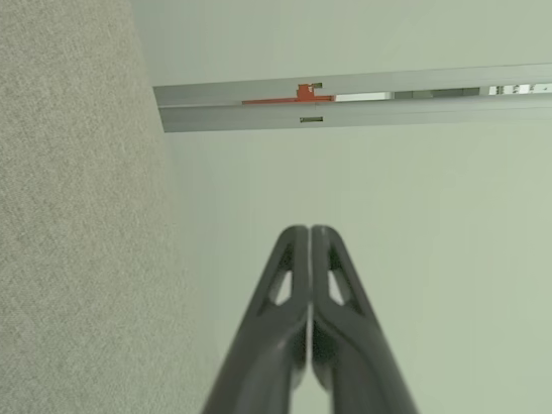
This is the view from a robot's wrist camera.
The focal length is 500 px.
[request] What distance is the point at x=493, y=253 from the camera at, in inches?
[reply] 33.4 inches
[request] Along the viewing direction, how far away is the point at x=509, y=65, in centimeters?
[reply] 67.5 centimeters
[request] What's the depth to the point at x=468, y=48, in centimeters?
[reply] 66.8 centimeters
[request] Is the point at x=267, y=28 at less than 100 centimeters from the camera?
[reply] yes
